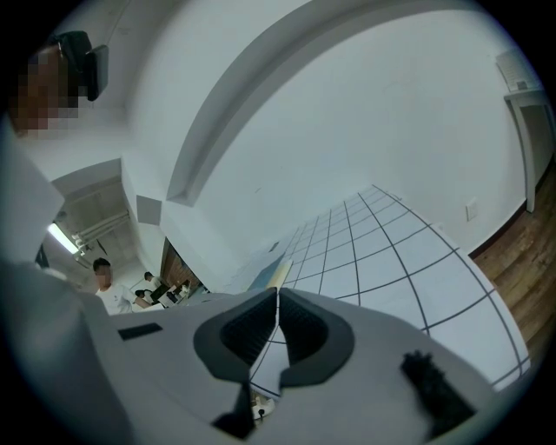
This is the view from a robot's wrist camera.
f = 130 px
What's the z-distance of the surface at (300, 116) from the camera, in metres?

approx. 0.442 m

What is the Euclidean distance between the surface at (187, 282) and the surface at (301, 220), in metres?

approx. 1.761 m

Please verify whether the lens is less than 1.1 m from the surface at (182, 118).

yes

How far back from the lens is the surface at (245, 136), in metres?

approx. 0.554 m

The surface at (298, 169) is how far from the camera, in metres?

approx. 0.542 m

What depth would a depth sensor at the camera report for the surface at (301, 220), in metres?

approx. 0.642 m

